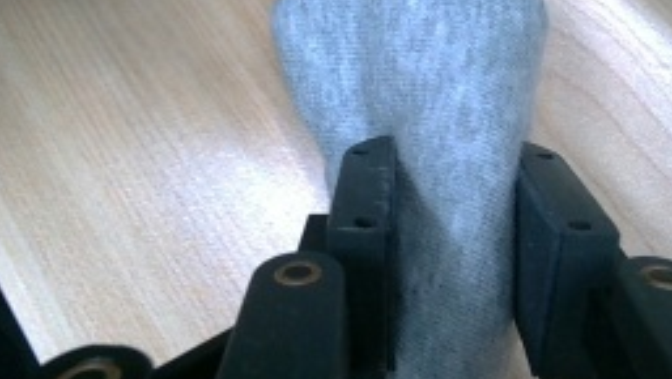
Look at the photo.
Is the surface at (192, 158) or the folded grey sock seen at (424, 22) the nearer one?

the folded grey sock seen at (424, 22)

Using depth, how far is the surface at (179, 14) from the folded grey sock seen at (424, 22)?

about 3.4in

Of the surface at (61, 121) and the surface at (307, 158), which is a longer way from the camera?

the surface at (61, 121)

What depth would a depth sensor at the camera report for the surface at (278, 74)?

about 5.5in

